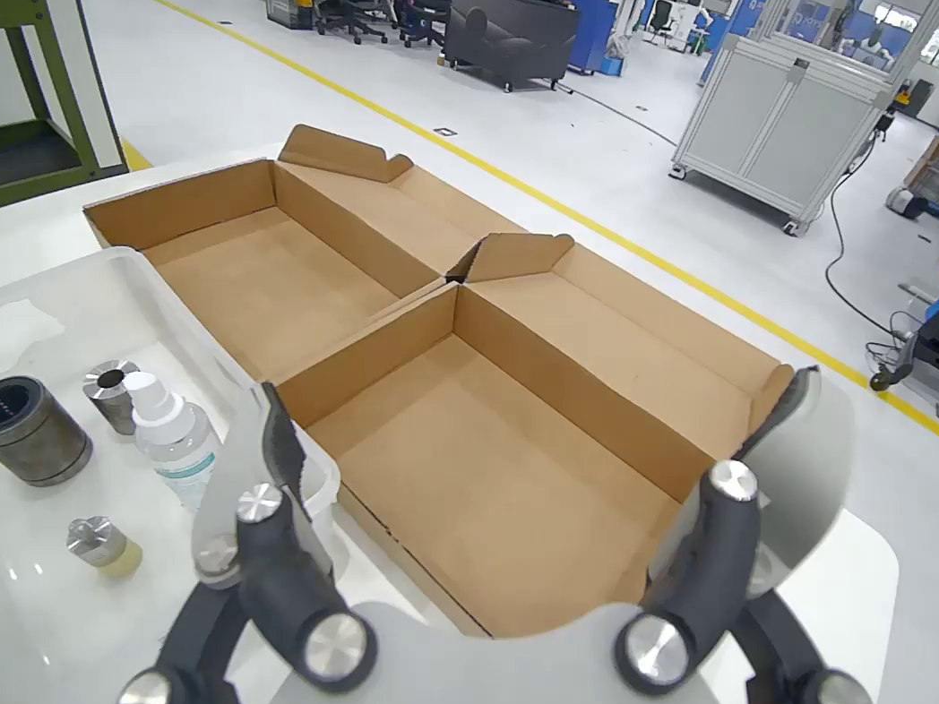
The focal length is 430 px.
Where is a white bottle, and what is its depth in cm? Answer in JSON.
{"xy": [177, 439], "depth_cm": 24.8}
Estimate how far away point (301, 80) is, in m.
2.720
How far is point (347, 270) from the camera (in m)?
0.522
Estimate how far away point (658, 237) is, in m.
2.217
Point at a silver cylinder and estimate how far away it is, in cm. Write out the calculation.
Pixel: (106, 390)
Edge pixels: (108, 421), (111, 360)
Span in the image = √((111 - 108)² + (421 - 360)²) = 61 px
Real span ≈ 4.7 cm
Depth = focal length · real span / span in the image = 430 · 4.7 / 61 = 33.1 cm
